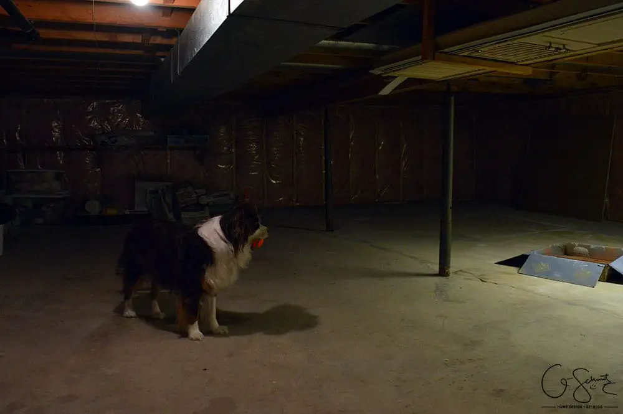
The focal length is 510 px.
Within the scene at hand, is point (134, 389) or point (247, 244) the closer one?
point (134, 389)

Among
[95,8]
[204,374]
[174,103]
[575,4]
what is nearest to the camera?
[575,4]

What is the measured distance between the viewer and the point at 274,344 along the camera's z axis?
2.82 m

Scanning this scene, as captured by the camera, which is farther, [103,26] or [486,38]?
[103,26]

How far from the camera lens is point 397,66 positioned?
320cm

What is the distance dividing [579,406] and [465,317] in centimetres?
117

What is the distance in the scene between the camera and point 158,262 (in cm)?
299

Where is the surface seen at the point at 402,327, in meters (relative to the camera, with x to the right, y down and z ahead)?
(0.56, 0.74, 3.11)

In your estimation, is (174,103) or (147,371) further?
(174,103)

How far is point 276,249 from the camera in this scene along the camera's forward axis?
5539 millimetres

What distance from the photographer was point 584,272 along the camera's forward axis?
4.09 meters

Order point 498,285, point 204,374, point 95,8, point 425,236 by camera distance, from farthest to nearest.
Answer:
1. point 425,236
2. point 498,285
3. point 95,8
4. point 204,374

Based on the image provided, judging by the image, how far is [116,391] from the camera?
2248mm

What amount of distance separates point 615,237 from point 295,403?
17.6ft

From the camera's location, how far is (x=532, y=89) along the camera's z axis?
6.90 metres

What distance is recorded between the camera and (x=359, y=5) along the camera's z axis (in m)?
1.89

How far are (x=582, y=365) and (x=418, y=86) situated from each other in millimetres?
2571

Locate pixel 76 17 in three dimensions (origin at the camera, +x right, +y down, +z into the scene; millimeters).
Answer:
(-1398, -1126, 3008)

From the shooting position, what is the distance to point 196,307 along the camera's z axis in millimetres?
2836

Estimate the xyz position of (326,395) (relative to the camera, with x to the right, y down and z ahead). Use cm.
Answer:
(7, 83, 222)

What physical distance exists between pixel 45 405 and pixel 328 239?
4209 mm

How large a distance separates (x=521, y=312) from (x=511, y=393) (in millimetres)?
1255

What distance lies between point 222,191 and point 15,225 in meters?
2.94
